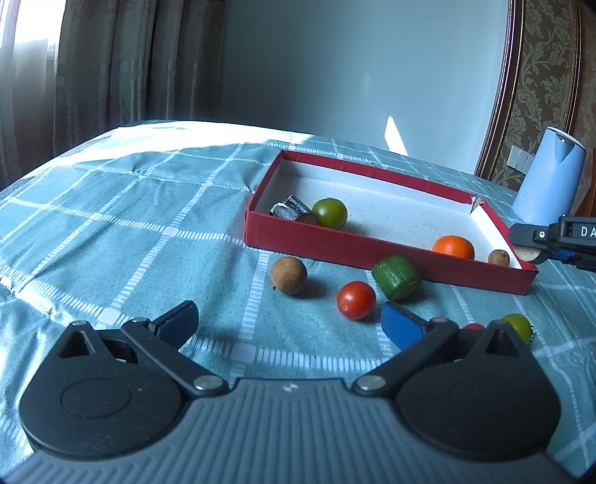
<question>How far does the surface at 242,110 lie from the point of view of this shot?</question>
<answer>Roughly 46.9 inches.</answer>
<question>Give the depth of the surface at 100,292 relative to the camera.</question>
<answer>Roughly 6.2 inches.</answer>
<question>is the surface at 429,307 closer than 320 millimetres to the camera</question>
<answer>Yes.</answer>
